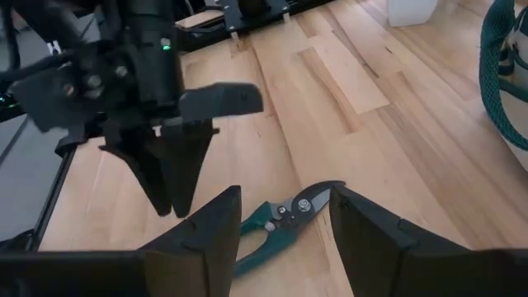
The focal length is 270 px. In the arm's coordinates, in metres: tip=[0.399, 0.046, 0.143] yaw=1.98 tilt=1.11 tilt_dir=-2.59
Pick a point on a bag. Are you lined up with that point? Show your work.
Bag: at (503, 73)
Where the gripper would land if it went straight down: (326, 291)
Gap right in the picture ~ 0.151 m
Gap up in the picture ~ 0.107 m
Picture right, in the arm's axes = (cos(yaw), sin(yaw)) = (cos(1.98), sin(1.98)) = (-0.398, 0.917)
Picture up, in the arm's axes = (-sin(yaw), cos(yaw)) = (-0.917, -0.398)
Move = gap right * picture right + gap up * picture up = 0.151 * (-0.398, 0.917) + 0.107 * (-0.917, -0.398) = (-0.158, 0.096) m
New position = tip + move = (0.399, 0.046) + (-0.158, 0.096) = (0.241, 0.142) m
Distance to move = sqrt((-0.158)**2 + 0.096**2) = 0.185 m
Lined up (within 0.02 m)? 0.185 >= 0.02, so no
